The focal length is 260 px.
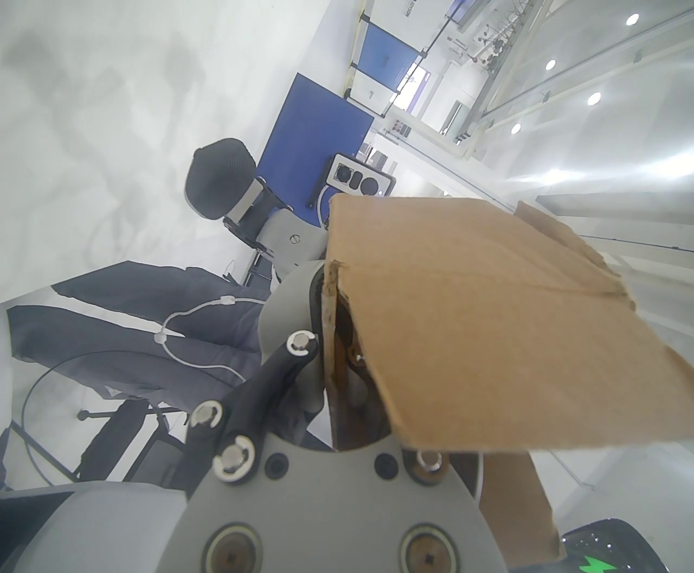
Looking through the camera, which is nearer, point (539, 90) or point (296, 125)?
point (296, 125)

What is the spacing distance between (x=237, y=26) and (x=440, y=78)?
680.9 cm

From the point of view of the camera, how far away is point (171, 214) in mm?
321

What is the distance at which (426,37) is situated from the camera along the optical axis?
3262 mm

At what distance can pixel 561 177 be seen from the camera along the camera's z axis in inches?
166.15

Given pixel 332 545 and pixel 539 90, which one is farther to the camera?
pixel 539 90

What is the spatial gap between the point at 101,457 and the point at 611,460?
5856 mm

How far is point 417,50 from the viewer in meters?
3.503

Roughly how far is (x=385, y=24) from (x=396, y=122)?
1912mm

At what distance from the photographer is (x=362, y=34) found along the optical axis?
3614 millimetres

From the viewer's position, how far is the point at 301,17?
402mm

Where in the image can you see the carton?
(477, 326)

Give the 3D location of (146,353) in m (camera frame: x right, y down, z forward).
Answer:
(-0.520, 0.184, 0.690)

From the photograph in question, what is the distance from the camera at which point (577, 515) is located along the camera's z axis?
3281mm

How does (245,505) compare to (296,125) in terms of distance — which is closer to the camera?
(245,505)

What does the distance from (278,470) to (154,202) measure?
12.43 inches

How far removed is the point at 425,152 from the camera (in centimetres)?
526.5

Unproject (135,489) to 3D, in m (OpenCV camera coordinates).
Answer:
(-0.285, 0.287, 0.339)
